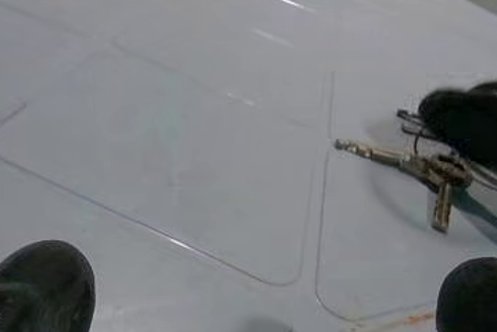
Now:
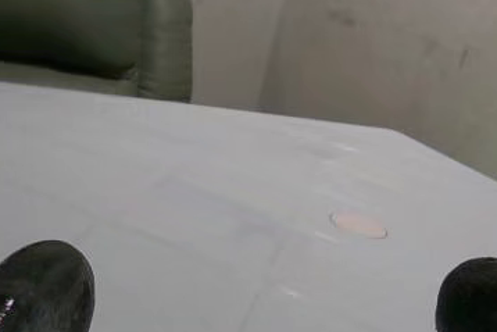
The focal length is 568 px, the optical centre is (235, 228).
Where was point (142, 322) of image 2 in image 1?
[47, 2]
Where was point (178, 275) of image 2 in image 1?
out of view
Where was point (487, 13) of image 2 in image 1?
out of view
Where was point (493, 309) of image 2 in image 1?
on the gripper
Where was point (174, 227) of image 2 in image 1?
out of view
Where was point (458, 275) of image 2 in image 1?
on the gripper
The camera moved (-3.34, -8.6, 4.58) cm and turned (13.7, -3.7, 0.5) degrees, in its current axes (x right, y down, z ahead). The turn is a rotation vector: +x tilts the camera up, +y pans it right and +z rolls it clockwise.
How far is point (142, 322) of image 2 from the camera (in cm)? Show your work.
In image 1: (47, 2)
Lens distortion: small
With the camera's turn undone = (47, 2) rotated by (-13.7, 3.7, -0.5) degrees = (96, 152)
Disparity in y = 152 - 322 = -170 px
Pixels from centre = 152 - 228 = -76 px
Depth = (focal length * move down - pixels from centre * move ahead) / disparity = (568 * (-8.6) - (-76) * 4.58) / (-170) = (-4884.8 - (-348.08)) / (-170) = -4536.72 / (-170) = 26.7 cm
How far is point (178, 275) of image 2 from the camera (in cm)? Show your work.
In image 1: out of view, so can't triangulate
Depth by eye ~ 31.3 cm
